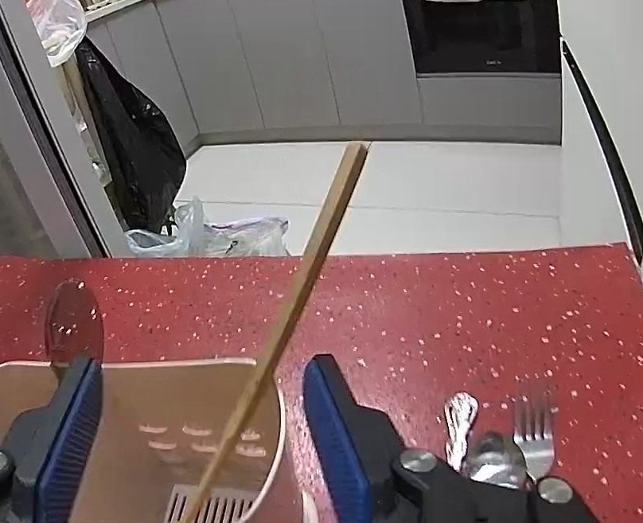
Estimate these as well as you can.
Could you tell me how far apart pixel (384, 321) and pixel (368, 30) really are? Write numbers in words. one hundred fifty-three centimetres
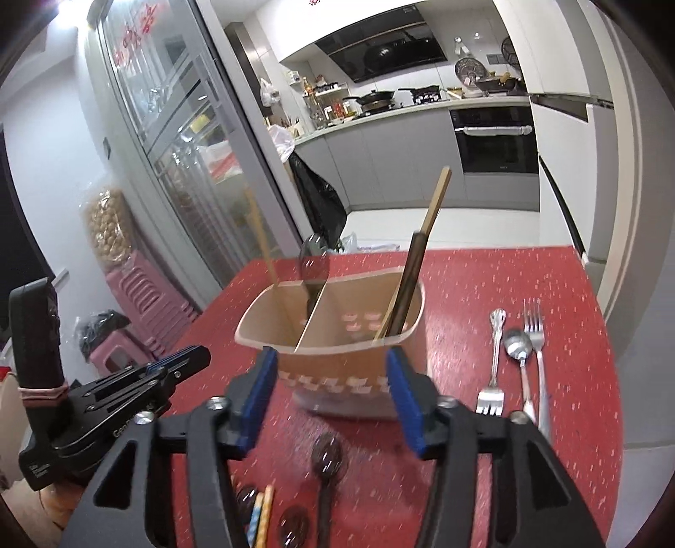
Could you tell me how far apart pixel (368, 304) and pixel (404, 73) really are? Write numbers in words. two hundred twenty-eight centimetres
